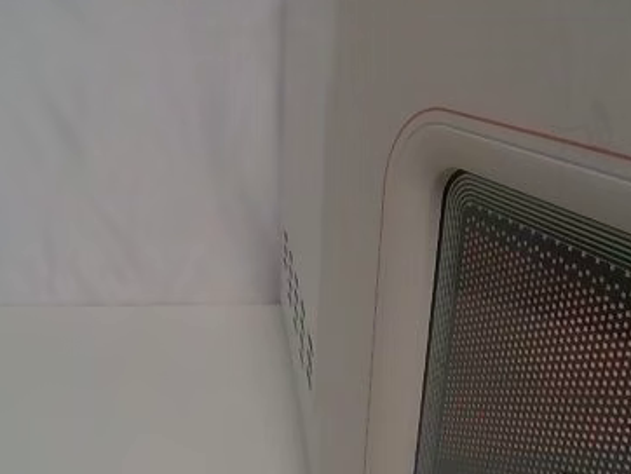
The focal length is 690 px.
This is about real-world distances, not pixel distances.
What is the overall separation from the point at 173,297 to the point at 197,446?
19.8 cm

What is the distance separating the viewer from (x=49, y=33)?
496 mm

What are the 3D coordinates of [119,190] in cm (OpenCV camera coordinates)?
(-15.2, -3.5, 54.1)

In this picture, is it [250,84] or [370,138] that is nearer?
[370,138]

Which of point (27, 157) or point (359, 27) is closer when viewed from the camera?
point (359, 27)

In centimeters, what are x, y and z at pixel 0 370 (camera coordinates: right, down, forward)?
(-21.4, 9.1, 46.7)

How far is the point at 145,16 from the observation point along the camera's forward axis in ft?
1.63

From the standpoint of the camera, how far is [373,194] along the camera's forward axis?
0.23 meters

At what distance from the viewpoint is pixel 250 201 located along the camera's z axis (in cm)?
55.4

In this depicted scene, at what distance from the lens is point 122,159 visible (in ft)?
1.75

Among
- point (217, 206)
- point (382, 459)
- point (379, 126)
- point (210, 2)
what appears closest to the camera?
point (379, 126)

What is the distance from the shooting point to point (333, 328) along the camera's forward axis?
0.841ft

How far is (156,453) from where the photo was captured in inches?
15.39

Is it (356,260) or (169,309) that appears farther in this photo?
(169,309)

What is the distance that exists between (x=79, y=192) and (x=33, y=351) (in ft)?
0.41

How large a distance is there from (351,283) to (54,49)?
35.9cm

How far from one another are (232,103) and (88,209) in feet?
0.46

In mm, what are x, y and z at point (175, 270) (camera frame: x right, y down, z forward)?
(-115, 29, 570)

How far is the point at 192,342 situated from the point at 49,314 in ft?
0.41

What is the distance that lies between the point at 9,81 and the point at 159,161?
0.12 meters

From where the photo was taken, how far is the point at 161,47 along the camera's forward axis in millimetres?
506

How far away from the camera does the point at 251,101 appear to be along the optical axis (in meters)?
0.53

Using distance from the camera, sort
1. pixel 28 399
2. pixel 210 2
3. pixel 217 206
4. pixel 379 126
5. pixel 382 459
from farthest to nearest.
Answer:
pixel 217 206, pixel 210 2, pixel 28 399, pixel 382 459, pixel 379 126
